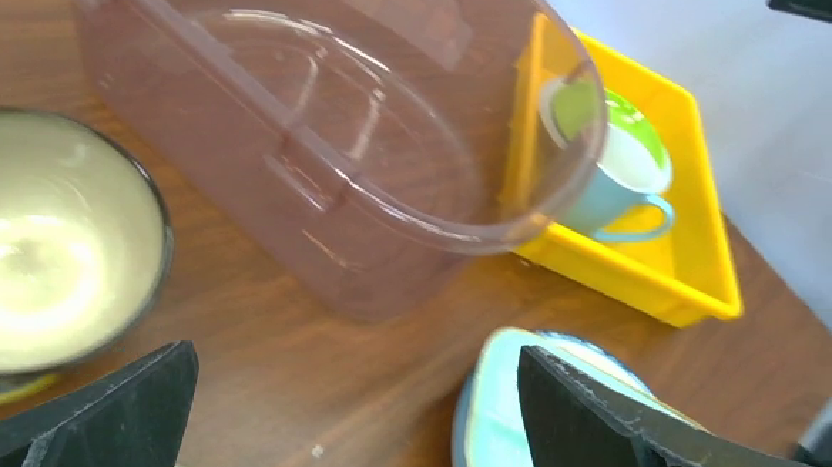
For horizontal centring in the image, the teal mug @ (634, 171) has to move to the left.
Compared with the jaws, the yellow tray @ (658, 281) is further to the right in the image.
The answer for where the yellow tray @ (658, 281) is vertically in the image relative to the teal mug @ (634, 171) is down.
